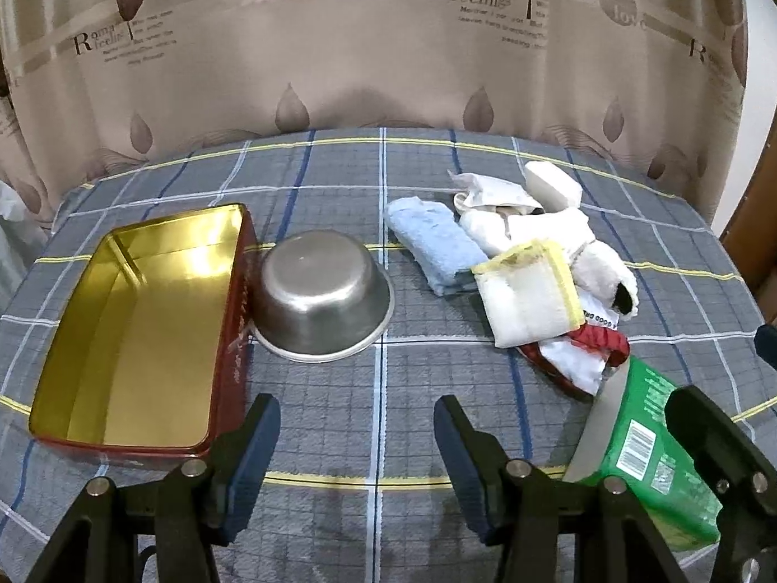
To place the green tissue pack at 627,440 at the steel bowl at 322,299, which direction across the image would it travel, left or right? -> left
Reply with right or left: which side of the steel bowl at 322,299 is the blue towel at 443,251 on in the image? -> right
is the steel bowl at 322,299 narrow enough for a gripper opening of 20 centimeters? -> yes
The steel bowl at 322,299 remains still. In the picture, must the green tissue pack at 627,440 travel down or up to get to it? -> up
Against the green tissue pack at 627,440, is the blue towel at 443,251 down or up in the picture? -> up
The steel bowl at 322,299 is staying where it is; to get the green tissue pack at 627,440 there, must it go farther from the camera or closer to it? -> farther
